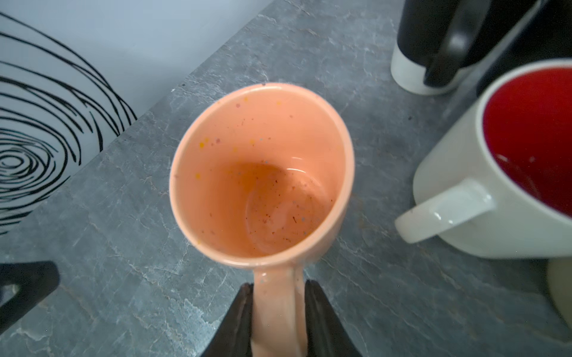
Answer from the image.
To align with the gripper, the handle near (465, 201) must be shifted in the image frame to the left.
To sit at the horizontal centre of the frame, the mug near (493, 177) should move left.
